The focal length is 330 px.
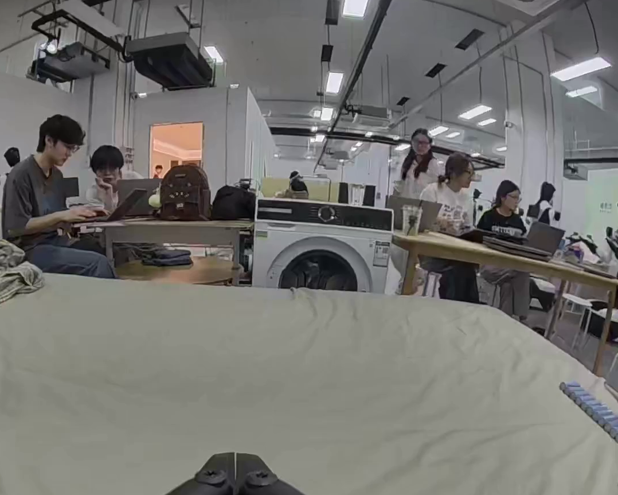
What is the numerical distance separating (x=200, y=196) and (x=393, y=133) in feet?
25.220

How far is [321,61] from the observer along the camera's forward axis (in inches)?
274.26

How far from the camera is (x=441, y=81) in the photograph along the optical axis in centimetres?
740.4

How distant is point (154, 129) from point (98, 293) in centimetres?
618.1

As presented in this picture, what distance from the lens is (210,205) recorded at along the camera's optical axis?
4.826ft

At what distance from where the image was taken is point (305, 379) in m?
0.466

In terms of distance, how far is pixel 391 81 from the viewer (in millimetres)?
7713

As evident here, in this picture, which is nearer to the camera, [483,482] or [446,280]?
[483,482]

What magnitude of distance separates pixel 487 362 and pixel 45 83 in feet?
23.009

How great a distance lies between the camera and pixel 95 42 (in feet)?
14.200

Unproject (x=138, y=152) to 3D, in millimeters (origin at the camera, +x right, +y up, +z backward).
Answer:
(-3279, 2059, -5825)

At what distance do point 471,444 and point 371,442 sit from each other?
0.464 feet

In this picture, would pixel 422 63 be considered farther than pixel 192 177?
Yes

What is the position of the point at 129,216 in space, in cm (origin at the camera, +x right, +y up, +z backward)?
(-89.3, 18.9, -148.3)

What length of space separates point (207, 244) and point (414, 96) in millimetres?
8153

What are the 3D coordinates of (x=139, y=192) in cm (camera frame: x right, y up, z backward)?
(-82.2, 30.5, -147.1)

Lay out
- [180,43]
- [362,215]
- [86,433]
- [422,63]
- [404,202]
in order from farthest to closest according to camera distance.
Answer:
[422,63]
[180,43]
[404,202]
[362,215]
[86,433]

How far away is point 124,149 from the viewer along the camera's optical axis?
5.457 m

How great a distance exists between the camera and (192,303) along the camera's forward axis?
77.1 cm

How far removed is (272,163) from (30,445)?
8.004 metres

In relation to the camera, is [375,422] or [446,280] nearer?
[375,422]

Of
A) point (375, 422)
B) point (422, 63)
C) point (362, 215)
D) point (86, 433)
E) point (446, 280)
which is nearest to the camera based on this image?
point (86, 433)

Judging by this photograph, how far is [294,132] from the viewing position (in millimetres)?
7754
